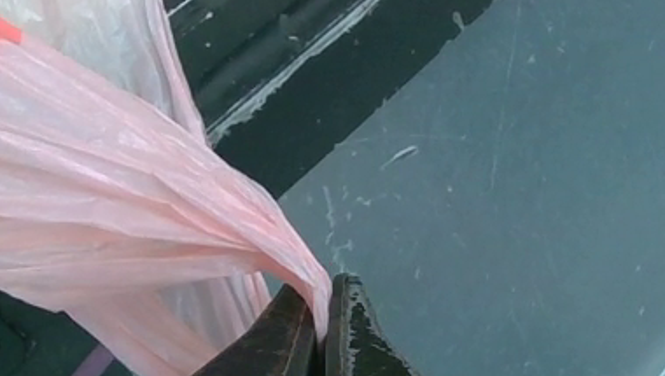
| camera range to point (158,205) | 16.7 centimeters |
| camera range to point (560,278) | 50.4 centimeters |
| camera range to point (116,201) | 17.2 centimeters |
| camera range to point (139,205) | 16.9 centimeters |
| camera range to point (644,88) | 50.3 centimeters |
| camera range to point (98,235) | 17.4 centimeters |
